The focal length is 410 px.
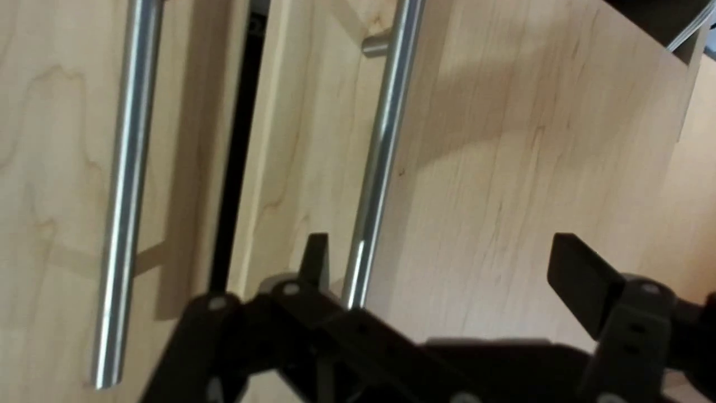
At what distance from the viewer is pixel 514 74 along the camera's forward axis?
0.835ft

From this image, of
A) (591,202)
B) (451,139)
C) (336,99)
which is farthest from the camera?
(591,202)

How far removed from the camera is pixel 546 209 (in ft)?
0.992

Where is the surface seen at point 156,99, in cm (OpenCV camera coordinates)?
(-8.9, -4.5, 18.0)

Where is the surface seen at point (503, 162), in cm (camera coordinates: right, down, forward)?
(9.3, -2.6, 26.5)

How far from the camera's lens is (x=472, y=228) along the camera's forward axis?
0.261m

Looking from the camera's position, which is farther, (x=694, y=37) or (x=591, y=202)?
(x=694, y=37)

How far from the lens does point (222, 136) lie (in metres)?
0.198

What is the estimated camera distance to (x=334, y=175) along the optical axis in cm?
19.5

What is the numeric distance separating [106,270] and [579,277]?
174mm

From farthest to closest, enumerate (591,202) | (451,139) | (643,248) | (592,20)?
(643,248)
(591,202)
(592,20)
(451,139)

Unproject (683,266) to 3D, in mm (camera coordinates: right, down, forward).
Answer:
(1230, 243, 1556)

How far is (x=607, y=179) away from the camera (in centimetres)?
34.4

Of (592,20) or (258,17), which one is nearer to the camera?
(258,17)

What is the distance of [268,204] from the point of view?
179 millimetres

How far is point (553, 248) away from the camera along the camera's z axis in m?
0.158

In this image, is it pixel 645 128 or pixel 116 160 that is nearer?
pixel 116 160

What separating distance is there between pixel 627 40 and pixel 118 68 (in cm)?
35.1

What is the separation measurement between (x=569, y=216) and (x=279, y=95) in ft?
0.837

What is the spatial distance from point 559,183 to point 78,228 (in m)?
0.299

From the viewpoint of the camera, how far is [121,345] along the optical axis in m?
0.166

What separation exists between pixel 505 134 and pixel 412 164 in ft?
0.255
